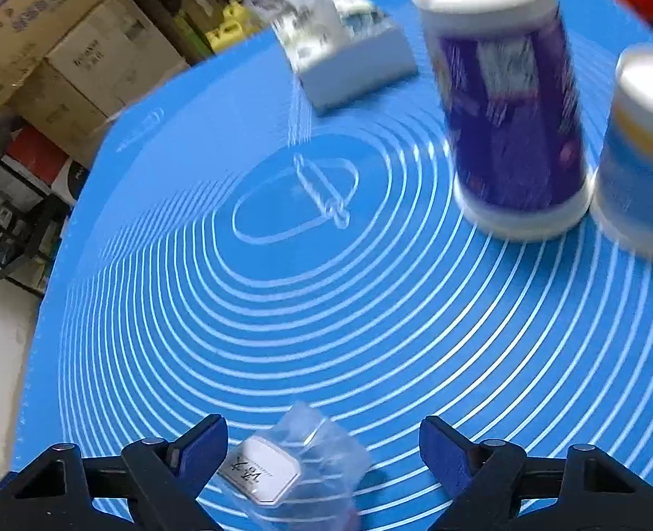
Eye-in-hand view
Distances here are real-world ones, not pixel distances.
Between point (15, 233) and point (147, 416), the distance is 41 in.
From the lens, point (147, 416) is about 10 in away.
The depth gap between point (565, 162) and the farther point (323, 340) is 3 in.
